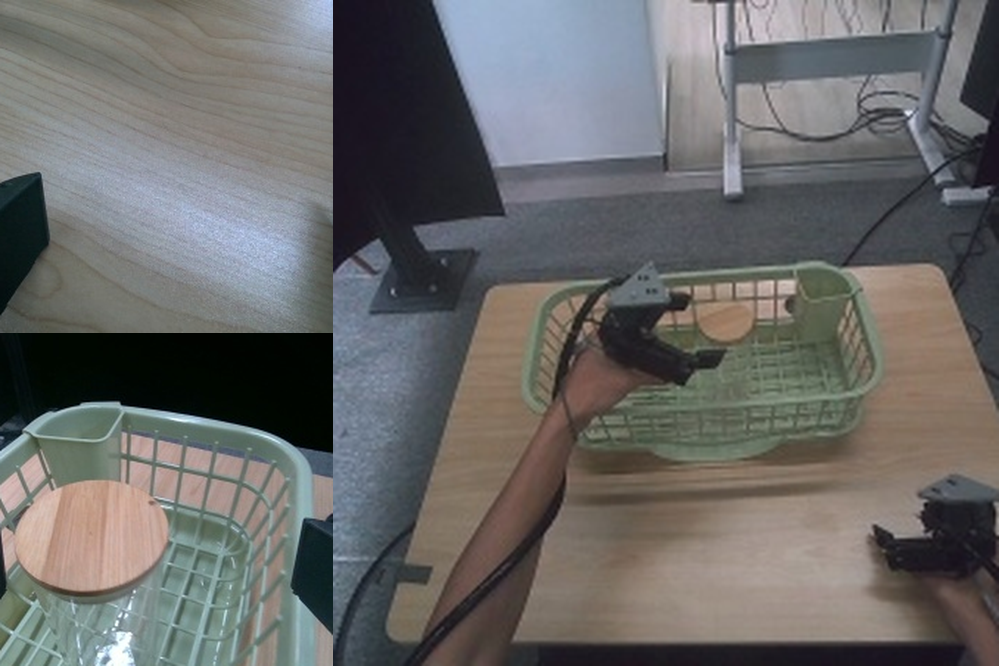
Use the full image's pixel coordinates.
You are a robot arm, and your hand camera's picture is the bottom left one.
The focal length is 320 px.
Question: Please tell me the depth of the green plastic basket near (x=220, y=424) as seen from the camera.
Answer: Its depth is about 27.8 cm.

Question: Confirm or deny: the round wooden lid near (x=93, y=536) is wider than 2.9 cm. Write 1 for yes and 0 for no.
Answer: 1

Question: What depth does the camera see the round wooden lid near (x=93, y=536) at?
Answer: 13.7 cm or so.

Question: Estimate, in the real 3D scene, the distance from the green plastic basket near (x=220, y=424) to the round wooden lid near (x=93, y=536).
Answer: roughly 19.2 cm

